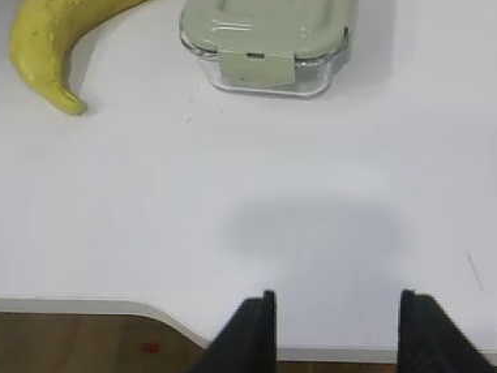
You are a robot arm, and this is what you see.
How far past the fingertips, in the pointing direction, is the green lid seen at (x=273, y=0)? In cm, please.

About 31.6cm.

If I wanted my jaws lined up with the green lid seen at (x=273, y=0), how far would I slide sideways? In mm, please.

Approximately 32mm to the left.

